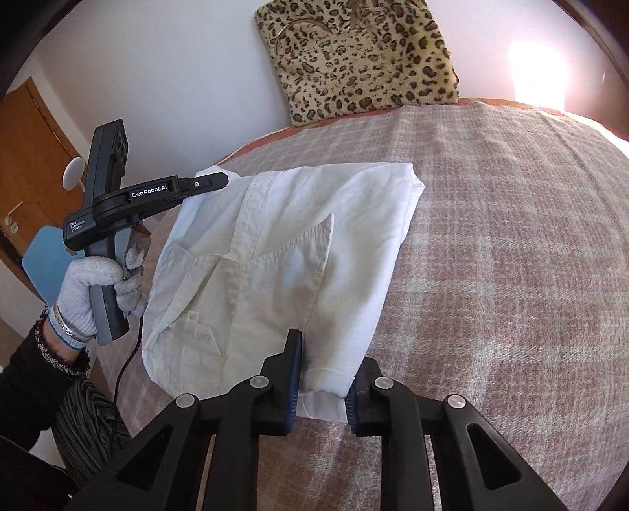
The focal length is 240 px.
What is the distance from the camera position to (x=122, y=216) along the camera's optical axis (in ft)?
0.51

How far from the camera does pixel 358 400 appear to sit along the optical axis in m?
0.07

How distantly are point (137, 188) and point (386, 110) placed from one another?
0.45 meters

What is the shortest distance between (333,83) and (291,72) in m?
0.11

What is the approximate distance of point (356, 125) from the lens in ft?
1.10

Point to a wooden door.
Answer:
(35, 157)

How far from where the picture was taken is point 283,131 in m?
0.52

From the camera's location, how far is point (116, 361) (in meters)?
0.24

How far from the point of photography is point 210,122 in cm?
66.9

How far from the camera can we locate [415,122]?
273 mm

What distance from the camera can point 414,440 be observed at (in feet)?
0.16

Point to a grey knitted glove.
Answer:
(76, 296)

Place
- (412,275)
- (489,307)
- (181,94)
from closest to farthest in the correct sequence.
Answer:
(489,307) < (412,275) < (181,94)

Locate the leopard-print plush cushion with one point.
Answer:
(362, 59)

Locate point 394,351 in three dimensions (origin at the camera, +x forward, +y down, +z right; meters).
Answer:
(0.114, 0.040, 0.040)

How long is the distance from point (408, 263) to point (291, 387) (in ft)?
0.34

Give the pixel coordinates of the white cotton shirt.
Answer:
(283,252)

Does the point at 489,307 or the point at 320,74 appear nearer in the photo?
the point at 489,307

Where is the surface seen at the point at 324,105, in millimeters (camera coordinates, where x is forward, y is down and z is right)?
(440, -371, 20)

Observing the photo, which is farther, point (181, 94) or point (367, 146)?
point (181, 94)

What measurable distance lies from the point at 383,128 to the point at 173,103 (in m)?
0.83
